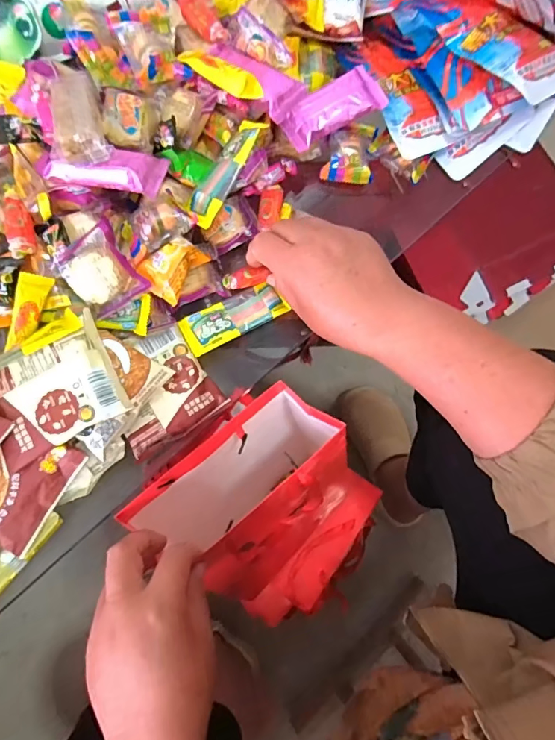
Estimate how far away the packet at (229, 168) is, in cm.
35.7
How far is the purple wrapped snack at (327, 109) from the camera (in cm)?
39.0
